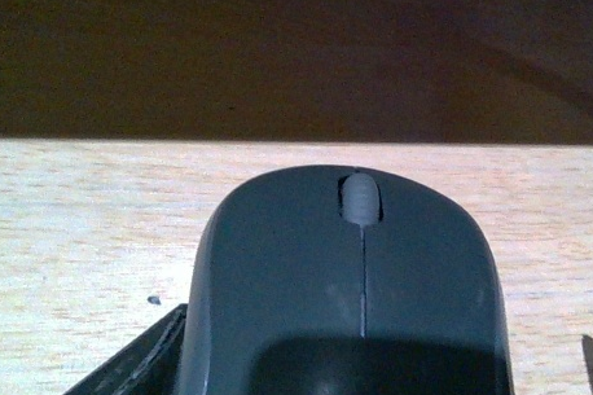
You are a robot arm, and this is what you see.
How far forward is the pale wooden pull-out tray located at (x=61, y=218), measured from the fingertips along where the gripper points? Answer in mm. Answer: Still 21 mm.
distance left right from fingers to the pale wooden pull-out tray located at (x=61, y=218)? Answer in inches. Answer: Just about 2.9 in to the left.
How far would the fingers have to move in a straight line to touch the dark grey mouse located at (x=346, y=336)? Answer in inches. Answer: It's 0.9 in.
